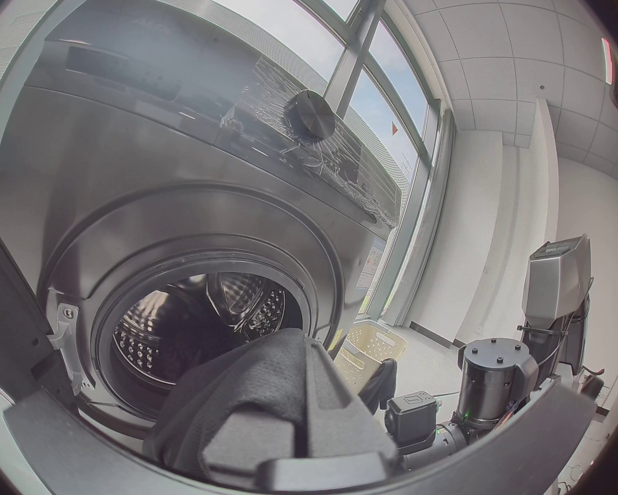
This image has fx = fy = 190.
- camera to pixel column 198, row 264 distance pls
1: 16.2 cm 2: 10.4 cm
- 1
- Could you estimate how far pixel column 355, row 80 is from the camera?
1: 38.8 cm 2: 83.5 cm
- 2
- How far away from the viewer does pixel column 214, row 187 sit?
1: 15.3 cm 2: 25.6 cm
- 1
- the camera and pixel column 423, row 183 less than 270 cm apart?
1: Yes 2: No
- 1
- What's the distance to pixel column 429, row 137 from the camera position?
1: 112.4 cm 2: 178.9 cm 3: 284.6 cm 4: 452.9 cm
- 2
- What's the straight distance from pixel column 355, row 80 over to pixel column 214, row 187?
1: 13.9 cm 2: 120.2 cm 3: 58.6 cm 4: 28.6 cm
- 2
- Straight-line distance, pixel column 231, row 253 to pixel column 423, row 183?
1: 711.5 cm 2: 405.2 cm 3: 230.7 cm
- 3
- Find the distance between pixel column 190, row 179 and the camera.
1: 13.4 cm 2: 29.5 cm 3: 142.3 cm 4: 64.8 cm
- 1
